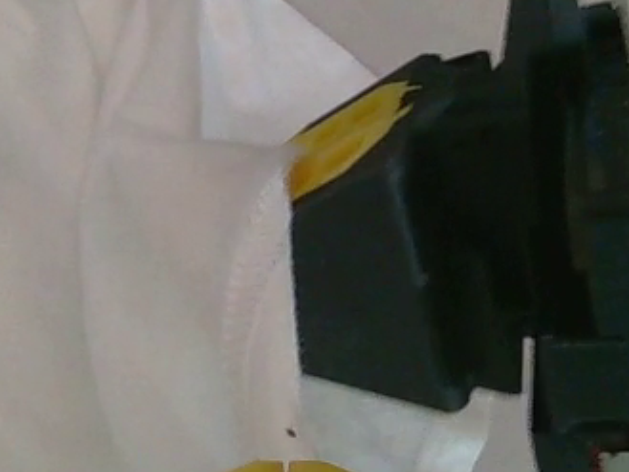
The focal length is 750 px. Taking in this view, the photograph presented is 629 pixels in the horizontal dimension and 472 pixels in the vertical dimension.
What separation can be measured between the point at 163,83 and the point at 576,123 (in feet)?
0.691

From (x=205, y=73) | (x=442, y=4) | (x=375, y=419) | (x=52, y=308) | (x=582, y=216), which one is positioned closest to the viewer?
(x=582, y=216)

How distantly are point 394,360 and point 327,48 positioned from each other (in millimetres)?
232

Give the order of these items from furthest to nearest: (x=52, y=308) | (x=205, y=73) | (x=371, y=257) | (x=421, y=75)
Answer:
(x=205, y=73) → (x=52, y=308) → (x=421, y=75) → (x=371, y=257)

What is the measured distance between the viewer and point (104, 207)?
256mm

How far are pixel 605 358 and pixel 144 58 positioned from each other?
241 millimetres

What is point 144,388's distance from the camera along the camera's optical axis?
0.228 metres

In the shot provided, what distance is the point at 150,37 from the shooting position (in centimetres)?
31.0

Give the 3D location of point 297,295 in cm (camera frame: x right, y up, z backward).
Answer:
(-0.4, -1.2, -14.8)

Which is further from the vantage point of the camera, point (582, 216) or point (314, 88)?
point (314, 88)

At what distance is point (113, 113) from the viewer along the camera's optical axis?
28.2 centimetres

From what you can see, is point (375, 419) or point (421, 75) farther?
point (375, 419)

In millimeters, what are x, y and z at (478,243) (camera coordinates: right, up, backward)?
(30, -1, -138)

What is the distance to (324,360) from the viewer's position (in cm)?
15.4

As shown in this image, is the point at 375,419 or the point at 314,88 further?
the point at 314,88

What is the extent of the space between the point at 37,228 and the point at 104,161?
0.123ft

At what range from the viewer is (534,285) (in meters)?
0.130

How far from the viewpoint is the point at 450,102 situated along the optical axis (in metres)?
0.139

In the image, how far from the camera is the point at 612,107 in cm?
12.1

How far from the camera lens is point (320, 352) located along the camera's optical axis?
15.3 cm

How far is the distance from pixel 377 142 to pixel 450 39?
0.893ft

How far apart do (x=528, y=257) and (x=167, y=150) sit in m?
0.170

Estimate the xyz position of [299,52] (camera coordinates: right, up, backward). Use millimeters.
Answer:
(-7, 84, -341)
